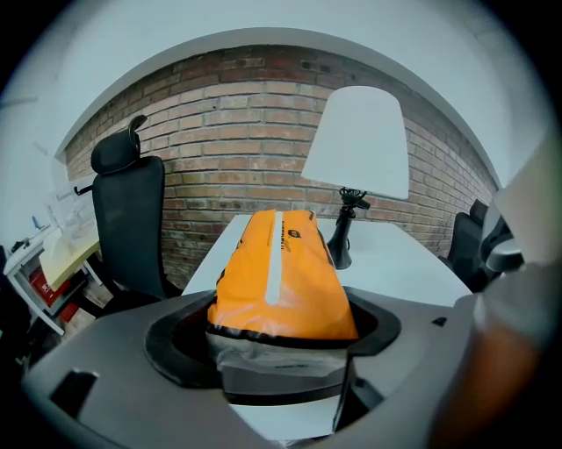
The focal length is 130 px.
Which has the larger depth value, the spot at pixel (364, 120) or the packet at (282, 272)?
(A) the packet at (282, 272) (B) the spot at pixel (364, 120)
(B)
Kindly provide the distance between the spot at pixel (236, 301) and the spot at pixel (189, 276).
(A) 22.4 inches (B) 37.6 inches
(B)
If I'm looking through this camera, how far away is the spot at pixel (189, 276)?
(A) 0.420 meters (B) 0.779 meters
(B)
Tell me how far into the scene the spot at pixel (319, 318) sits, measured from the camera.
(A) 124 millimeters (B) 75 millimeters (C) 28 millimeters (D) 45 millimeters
(B)
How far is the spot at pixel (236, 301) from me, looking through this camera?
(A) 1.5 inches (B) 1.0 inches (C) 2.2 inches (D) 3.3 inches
(D)
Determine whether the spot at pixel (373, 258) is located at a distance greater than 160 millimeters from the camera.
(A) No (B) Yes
(B)
